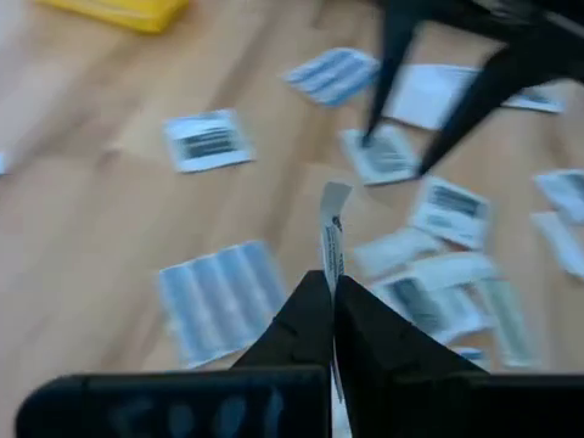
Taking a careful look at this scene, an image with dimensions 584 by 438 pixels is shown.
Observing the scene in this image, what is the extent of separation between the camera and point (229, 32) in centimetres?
37.3

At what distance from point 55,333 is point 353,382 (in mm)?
174

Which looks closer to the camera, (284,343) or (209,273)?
(284,343)

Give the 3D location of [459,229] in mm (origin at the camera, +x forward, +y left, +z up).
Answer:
(274, -118, -7)

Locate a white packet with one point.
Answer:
(331, 237)

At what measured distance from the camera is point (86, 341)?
195mm

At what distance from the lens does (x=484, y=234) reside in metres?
0.28

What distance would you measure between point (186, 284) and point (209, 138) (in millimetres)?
115

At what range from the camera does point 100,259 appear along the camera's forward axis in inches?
8.72

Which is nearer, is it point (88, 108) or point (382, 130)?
point (88, 108)

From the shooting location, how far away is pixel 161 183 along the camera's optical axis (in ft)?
0.85

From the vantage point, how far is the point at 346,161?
0.976ft

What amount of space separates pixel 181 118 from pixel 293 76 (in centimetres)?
11.2

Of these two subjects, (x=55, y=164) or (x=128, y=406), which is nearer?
(x=128, y=406)

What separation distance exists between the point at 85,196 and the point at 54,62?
0.465 ft

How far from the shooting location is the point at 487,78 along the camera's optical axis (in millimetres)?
163

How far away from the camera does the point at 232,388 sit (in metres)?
0.04

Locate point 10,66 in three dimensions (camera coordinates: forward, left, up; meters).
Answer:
(0.301, 0.214, 0.116)
